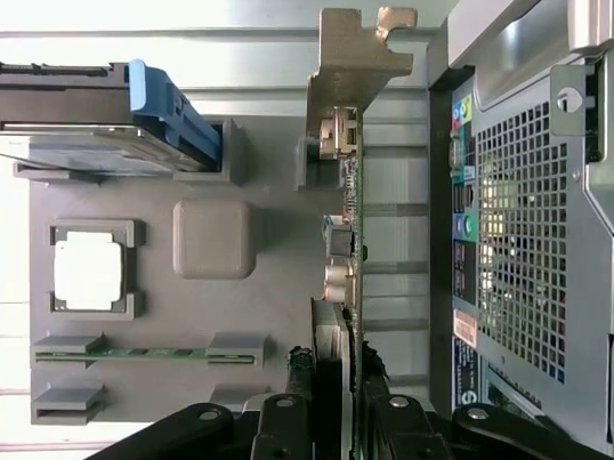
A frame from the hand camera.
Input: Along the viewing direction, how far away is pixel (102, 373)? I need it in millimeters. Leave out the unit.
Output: 303
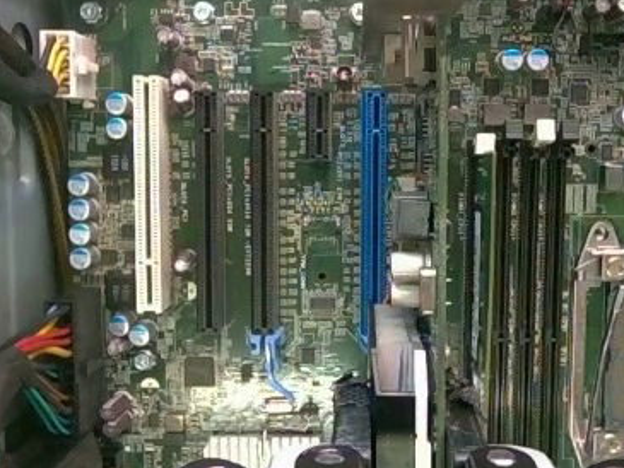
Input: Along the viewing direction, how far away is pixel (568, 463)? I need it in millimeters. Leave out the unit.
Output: 260
